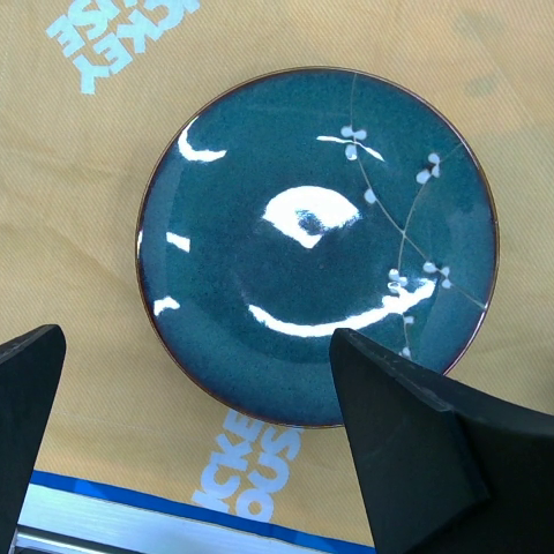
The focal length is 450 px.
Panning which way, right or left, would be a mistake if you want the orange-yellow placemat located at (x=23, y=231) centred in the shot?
right
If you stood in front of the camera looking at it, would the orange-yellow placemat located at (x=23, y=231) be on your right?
yes
